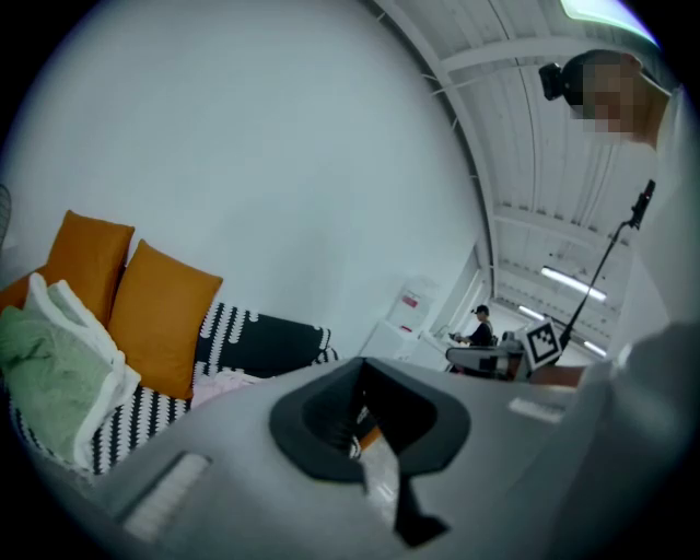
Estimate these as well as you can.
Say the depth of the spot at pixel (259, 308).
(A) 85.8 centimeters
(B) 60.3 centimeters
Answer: (A) 85.8 centimeters
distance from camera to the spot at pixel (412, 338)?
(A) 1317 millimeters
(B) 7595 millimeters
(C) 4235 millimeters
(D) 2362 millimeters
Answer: (A) 1317 millimeters
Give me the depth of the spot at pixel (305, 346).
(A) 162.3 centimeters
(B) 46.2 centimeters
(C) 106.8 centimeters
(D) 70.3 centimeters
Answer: (C) 106.8 centimeters
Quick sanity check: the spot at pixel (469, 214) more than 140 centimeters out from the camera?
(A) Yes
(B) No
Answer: (A) Yes
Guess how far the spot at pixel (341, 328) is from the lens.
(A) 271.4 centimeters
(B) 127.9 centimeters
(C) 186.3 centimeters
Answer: (B) 127.9 centimeters
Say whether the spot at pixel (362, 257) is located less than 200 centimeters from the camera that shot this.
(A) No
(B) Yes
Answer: (B) Yes
